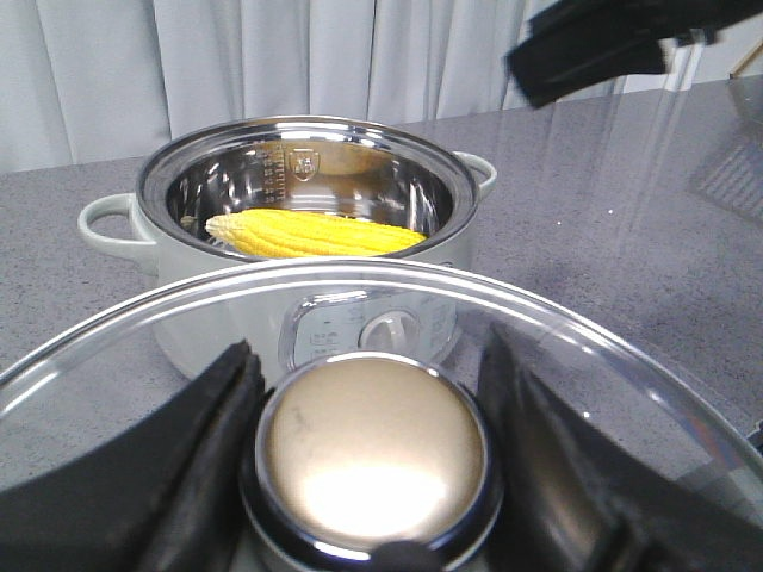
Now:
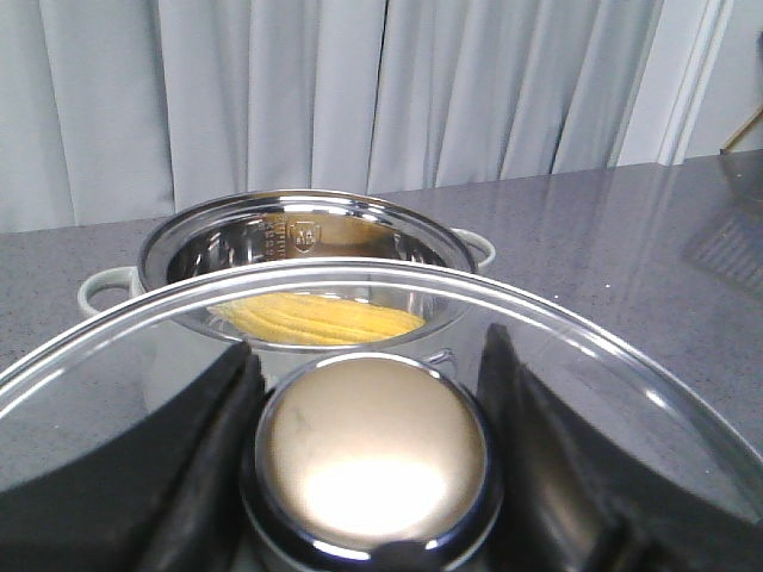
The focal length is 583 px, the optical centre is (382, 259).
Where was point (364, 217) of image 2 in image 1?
[362, 142]
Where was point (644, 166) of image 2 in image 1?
[650, 92]
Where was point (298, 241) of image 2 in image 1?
[297, 169]
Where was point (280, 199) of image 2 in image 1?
[277, 126]
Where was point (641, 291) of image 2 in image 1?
[645, 215]
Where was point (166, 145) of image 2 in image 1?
[159, 79]
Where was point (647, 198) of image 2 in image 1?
[654, 124]
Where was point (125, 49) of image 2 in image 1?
out of view
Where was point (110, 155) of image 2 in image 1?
[103, 90]
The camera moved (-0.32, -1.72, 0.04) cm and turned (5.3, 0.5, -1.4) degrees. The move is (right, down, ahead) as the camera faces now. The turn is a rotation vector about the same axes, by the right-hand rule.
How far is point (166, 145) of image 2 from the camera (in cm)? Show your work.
Same point in image 1: (159, 79)
Lens distortion: small
Corrected for the turn = (159, 79) rotated by (-5.3, -0.5, 1.4) degrees = (162, 131)
Disparity in y = 131 − 145 = -14 px
Pixels from centre = 131 − 259 = -128 px
Depth = (focal length × move down − pixels from centre × move ahead) ÷ disparity = (583 × (-1.72) − (-128) × 0.04) ÷ (-14) = (-1002.76 − (-5.12)) ÷ (-14) = -997.64 ÷ (-14) = 71.3 cm
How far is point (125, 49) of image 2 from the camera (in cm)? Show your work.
Same point in image 1: out of view, so can't triangulate
Depth by eye ≈ 64.3 cm
